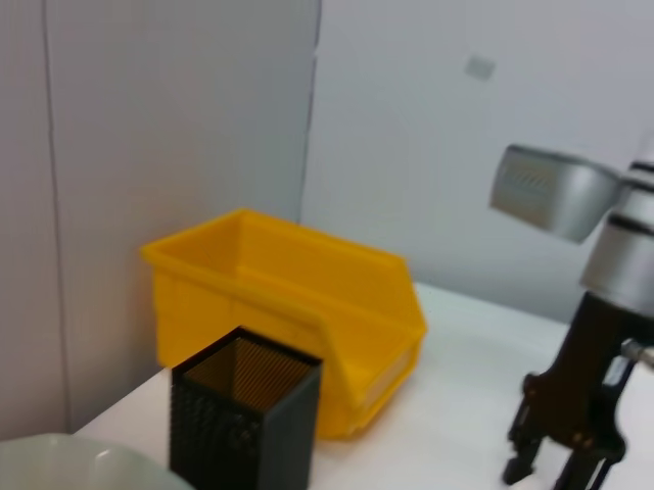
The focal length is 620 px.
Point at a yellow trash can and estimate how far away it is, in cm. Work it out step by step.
Location: (334, 298)
Edge pixels: (154, 282), (414, 364)
Size in the image = sqrt((414 - 154)^2 + (364 - 282)^2) = 273 px
Real size ≈ 23.5 cm
Depth = focal length * real size / size in the image = 620 * 23.5 / 273 = 53.4 cm
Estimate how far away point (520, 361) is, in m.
0.63
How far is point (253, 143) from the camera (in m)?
0.68
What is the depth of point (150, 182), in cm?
54.0
